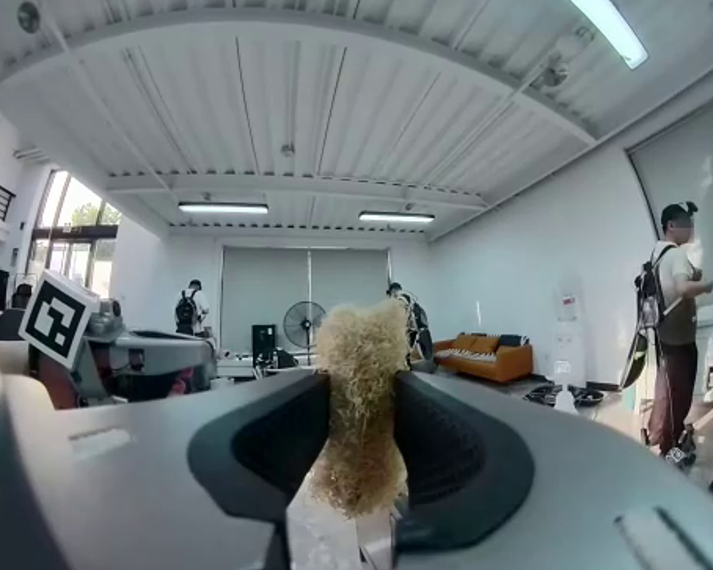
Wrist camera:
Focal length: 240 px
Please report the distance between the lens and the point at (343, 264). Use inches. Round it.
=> 185 inches
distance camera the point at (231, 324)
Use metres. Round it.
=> 4.16 metres
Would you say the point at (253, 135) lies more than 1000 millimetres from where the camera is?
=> yep
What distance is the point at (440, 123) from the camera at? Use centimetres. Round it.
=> 177 centimetres
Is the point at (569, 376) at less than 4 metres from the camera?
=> yep
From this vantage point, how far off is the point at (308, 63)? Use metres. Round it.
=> 1.17 metres
